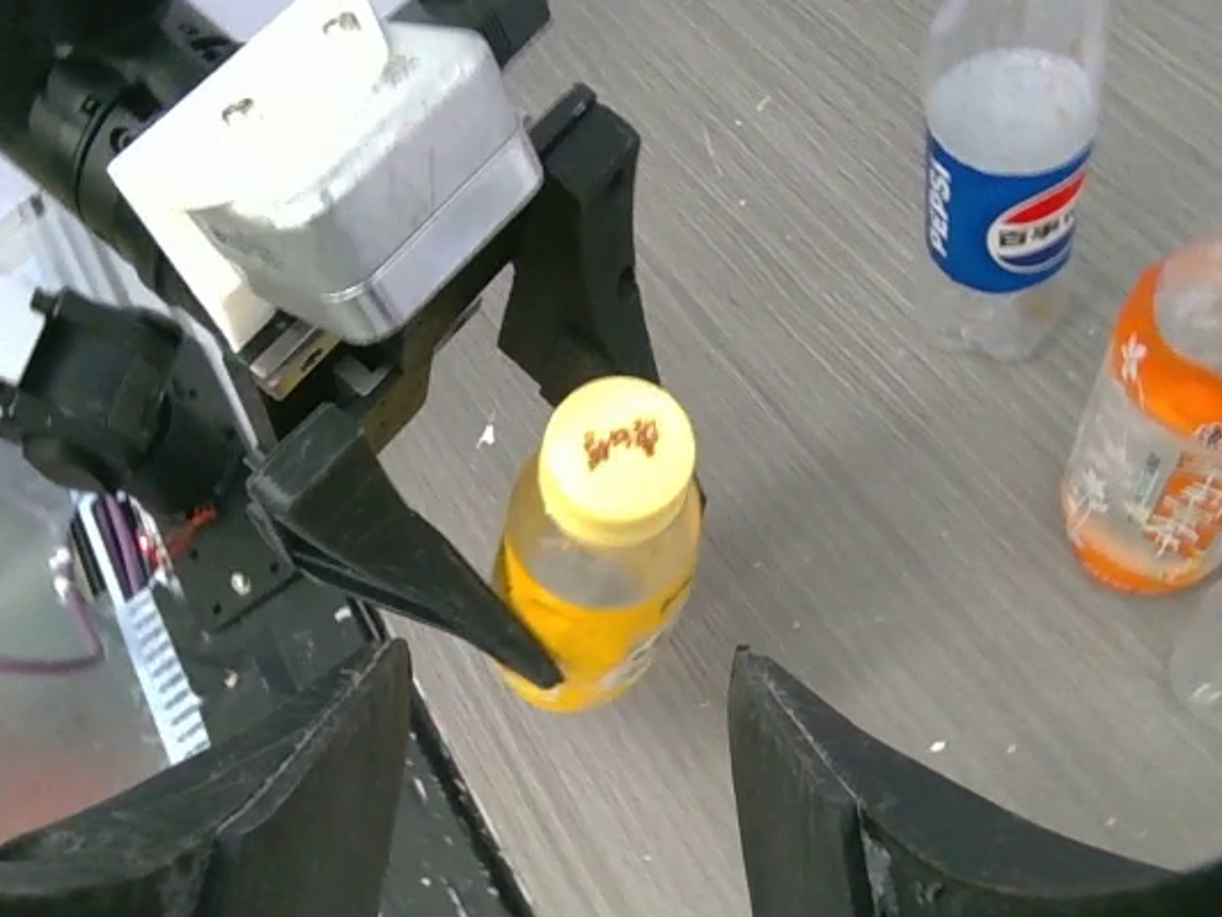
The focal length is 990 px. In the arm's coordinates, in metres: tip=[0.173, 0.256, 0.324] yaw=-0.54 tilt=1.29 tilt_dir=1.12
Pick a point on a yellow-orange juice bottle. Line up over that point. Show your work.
Yellow-orange juice bottle: pixel (601, 521)
Going straight down, the gripper lands at: (789, 858)
Offset right in the image ≈ -0.003 m
Offset up in the image ≈ 0.036 m
Image right, in the arm's axes = (cos(yaw), sin(yaw)) = (cos(-0.54), sin(-0.54)) = (0.858, -0.514)
Image up, in the arm's axes = (-sin(yaw), cos(yaw)) = (0.514, 0.858)
Move = offset right × image right + offset up × image up = -0.003 × (0.858, -0.514) + 0.036 × (0.514, 0.858) = (0.016, 0.032) m
Goal = tip + move = (0.173, 0.256) + (0.016, 0.032) = (0.189, 0.288) m
Length of the move = √(0.016² + 0.032²) = 0.036 m
Lined up already (within 0.02 m)? 0.036 ≥ 0.02, so no
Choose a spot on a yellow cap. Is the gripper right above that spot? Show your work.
Yellow cap: pixel (622, 452)
Going straight down, the gripper lands at: (789, 858)
Offset right in the image ≈ 0.003 m
Offset up in the image ≈ 0.048 m
Image right, in the arm's axes = (cos(yaw), sin(yaw)) = (cos(-0.54), sin(-0.54)) = (0.858, -0.514)
Image up, in the arm's axes = (-sin(yaw), cos(yaw)) = (0.514, 0.858)
Move = offset right × image right + offset up × image up = 0.003 × (0.858, -0.514) + 0.048 × (0.514, 0.858) = (0.027, 0.040) m
Goal = tip + move = (0.173, 0.256) + (0.027, 0.040) = (0.200, 0.296) m
Length of the move = √(0.027² + 0.040²) = 0.048 m
Lined up (within 0.02 m)? 0.048 ≥ 0.02, so no
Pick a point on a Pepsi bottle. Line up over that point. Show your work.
Pepsi bottle: pixel (1012, 81)
Going straight down, the gripper lands at: (789, 858)
Offset right in the image ≈ 0.107 m
Offset up in the image ≈ 0.219 m
Image right, in the arm's axes = (cos(yaw), sin(yaw)) = (cos(-0.54), sin(-0.54)) = (0.858, -0.514)
Image up, in the arm's axes = (-sin(yaw), cos(yaw)) = (0.514, 0.858)
Move = offset right × image right + offset up × image up = 0.107 × (0.858, -0.514) + 0.219 × (0.514, 0.858) = (0.204, 0.133) m
Goal = tip + move = (0.173, 0.256) + (0.204, 0.133) = (0.377, 0.389) m
Length of the move = √(0.204² + 0.133²) = 0.244 m
Lined up already (within 0.02 m)? 0.244 ≥ 0.02, so no
